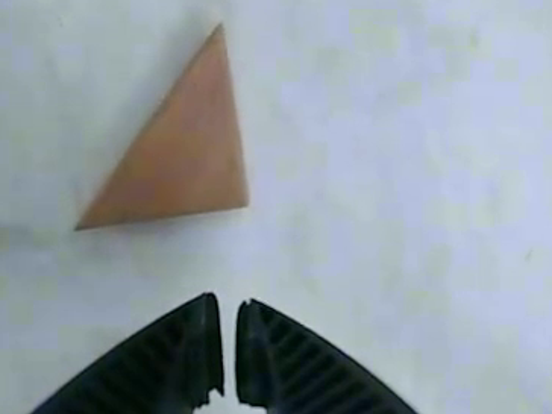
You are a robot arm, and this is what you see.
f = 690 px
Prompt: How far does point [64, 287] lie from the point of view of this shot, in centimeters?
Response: 15.6

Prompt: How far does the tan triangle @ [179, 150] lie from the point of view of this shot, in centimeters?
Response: 14.3

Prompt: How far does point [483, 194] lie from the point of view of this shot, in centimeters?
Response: 15.7

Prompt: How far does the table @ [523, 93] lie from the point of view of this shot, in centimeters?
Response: 15.3

